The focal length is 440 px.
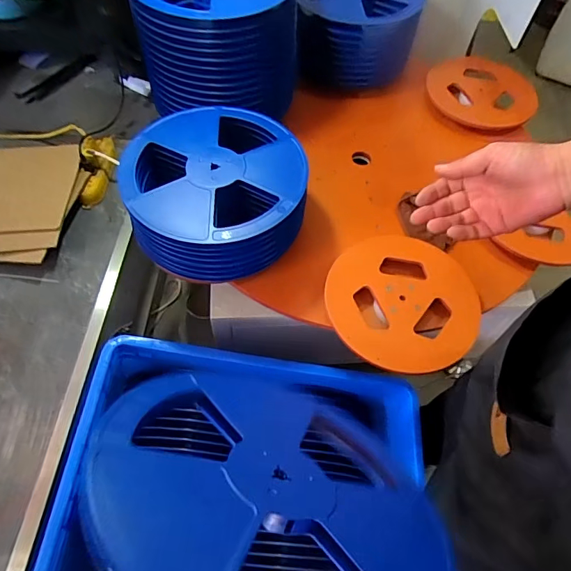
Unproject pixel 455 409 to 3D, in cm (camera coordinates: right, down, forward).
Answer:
(30.6, 22.3, 79.4)

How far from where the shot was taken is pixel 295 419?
0.504m

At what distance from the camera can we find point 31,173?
0.972 metres

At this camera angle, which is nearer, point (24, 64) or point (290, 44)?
point (290, 44)

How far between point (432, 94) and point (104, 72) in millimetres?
1545

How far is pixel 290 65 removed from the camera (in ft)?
3.199

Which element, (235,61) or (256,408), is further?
(235,61)

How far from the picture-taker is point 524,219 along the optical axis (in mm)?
414

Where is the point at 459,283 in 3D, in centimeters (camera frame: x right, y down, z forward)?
(32.1, -0.3, 80.9)

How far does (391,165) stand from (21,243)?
80.5 centimetres

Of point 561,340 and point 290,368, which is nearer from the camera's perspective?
point 561,340

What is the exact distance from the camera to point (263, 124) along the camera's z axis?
2.752ft

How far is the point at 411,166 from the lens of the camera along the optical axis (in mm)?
1041

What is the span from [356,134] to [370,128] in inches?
1.83

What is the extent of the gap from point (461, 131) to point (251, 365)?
77.0 centimetres

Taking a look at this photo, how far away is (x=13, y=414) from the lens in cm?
73.2

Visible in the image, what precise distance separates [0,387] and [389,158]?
3.006 ft

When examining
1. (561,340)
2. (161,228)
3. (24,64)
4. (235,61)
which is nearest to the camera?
(561,340)

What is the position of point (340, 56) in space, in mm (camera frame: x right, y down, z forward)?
(129, -536, 1028)

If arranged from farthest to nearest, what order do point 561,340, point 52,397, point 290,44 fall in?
1. point 290,44
2. point 52,397
3. point 561,340

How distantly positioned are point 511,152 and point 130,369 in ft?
2.405

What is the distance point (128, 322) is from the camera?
4.302 feet

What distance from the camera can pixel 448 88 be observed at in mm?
1107
